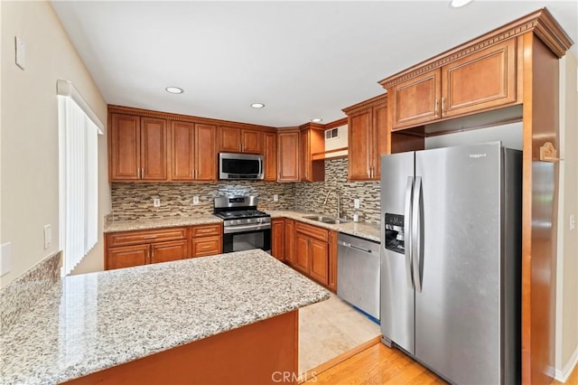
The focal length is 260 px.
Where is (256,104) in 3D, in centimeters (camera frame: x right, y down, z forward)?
(-39, -103, 301)

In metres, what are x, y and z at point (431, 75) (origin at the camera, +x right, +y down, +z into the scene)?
(1.09, -0.90, 1.97)

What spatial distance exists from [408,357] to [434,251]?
3.16 ft

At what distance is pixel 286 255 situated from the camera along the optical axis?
4004 mm

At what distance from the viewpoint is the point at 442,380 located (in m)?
1.84

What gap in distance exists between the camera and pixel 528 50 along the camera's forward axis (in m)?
1.47

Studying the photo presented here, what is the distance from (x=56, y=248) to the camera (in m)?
1.40

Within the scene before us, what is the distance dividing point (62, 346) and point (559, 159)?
2778 millimetres

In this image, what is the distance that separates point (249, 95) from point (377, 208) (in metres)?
2.04

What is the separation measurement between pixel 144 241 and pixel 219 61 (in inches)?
88.7

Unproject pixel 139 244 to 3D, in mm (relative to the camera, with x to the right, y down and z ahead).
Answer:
(-1762, 612, 3016)

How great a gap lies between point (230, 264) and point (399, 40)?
1.80 m

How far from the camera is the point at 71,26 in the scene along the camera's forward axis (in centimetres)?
152

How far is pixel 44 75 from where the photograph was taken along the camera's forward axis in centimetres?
126

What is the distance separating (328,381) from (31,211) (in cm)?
202

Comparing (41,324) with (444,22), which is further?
(444,22)

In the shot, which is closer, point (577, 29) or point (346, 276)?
point (577, 29)

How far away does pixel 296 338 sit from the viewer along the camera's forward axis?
49.9 inches

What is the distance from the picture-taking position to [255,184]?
14.6ft

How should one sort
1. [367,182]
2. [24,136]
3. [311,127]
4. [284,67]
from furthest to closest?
1. [311,127]
2. [367,182]
3. [284,67]
4. [24,136]

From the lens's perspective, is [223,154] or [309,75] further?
[223,154]

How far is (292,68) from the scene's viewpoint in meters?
2.07

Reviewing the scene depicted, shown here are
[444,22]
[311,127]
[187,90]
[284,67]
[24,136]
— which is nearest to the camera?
[24,136]
